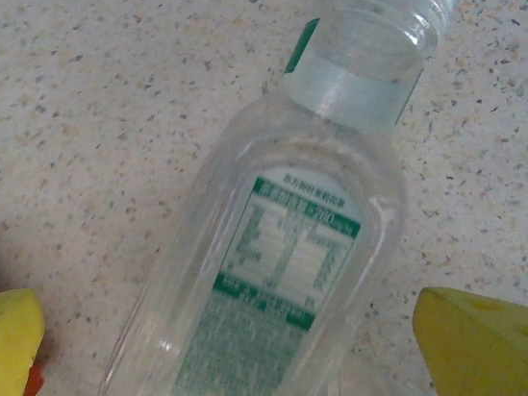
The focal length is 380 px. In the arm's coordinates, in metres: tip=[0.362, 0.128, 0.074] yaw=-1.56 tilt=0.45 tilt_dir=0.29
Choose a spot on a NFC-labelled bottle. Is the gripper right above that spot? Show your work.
NFC-labelled bottle: at (249, 309)
Where the gripper would land: (227, 307)
Offset right in the picture ≈ 0.005 m
Offset up in the picture ≈ -0.001 m
Picture right, in the arm's axes = (cos(yaw), sin(yaw)) = (cos(-1.56), sin(-1.56)) = (0.011, -1.000)
Picture up, in the arm's axes = (-sin(yaw), cos(yaw)) = (1.000, 0.011)
Move = offset right · picture right + offset up · picture up = 0.005 · (0.011, -1.000) + (-0.001) · (1.000, 0.011) = (-0.001, -0.005) m
Goal = tip + move = (0.362, 0.128) + (-0.001, -0.005) = (0.361, 0.123) m
Distance to move = √((-0.001)² + (-0.005)²) = 0.005 m
Lined up (within 0.02 m)? 0.005 < 0.02, so yes
